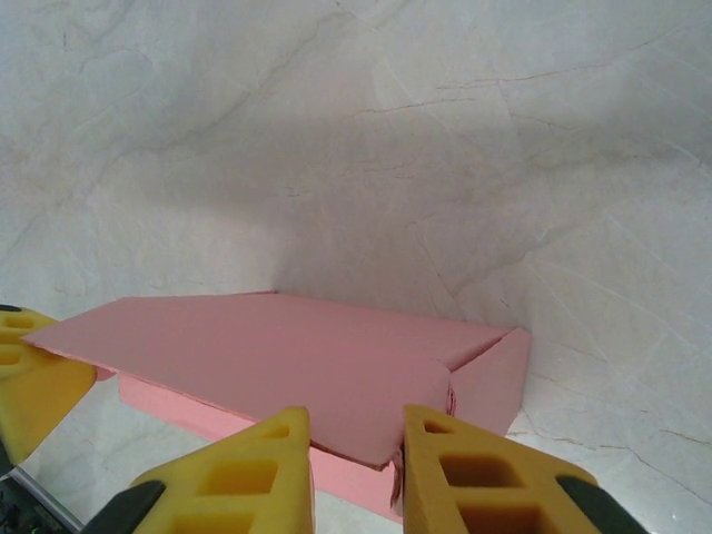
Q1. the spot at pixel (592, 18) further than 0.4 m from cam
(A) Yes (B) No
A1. B

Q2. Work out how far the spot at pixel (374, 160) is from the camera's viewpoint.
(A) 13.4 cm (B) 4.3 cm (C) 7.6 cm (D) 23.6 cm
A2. D

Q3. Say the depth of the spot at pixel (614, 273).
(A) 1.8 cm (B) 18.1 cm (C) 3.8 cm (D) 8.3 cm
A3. B

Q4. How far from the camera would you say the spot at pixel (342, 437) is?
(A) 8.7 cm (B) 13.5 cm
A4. A

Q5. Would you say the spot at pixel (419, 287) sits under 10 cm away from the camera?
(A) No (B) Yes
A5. A

